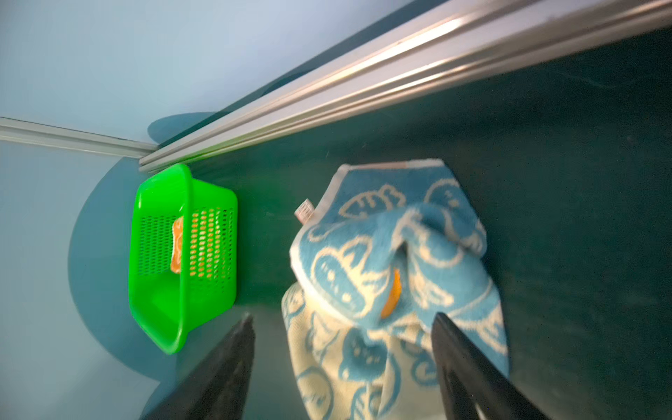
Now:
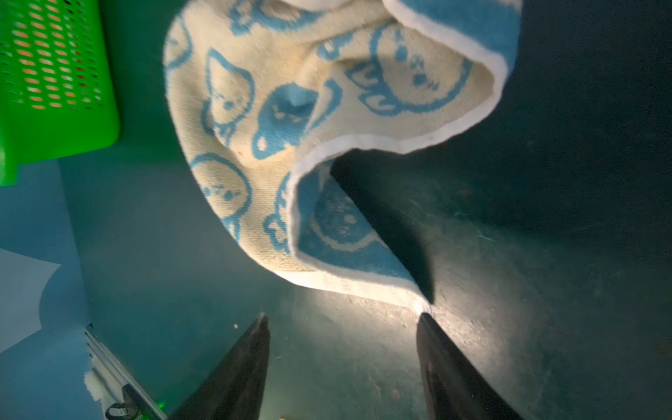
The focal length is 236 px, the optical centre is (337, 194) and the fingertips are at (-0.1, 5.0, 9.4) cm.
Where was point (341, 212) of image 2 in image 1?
out of view
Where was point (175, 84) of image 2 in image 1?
[294, 326]
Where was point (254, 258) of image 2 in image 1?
out of view
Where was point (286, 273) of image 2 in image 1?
out of view
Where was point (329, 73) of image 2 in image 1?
[391, 345]
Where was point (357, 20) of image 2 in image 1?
[406, 322]
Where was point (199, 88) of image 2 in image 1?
[306, 324]
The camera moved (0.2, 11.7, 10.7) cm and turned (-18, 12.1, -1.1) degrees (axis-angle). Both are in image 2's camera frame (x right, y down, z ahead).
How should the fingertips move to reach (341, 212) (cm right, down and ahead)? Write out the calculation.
In image 1: out of view, so can't triangulate
Estimated depth ≈ 13.7 cm
Right of the camera = (x - centre x) × depth / focal length = (341 - 337) × 13.7 / 236 = 0.2 cm
Down from the camera = (y - centre y) × depth / focal length = (212 - 194) × 13.7 / 236 = 1.0 cm
Offset = (right, down, depth) - fingertips = (0.2, 1.0, 13.7) - (-0.1, 5.0, 9.4) = (0.3, -4.0, 4.3) cm
Between the fingers? no
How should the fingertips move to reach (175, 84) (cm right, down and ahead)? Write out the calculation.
In image 1: (294, 326)
Lens distortion: small, but non-square pixels can throw off triangulation
Estimated depth ≈ 15.5 cm
Right of the camera ≈ -10.7 cm
Down from the camera ≈ -6.8 cm
Offset = (right, down, depth) - fingertips = (-10.7, -6.8, 15.5) - (-0.1, 5.0, 9.4) = (-10.6, -11.8, 6.1) cm
Between the fingers? no
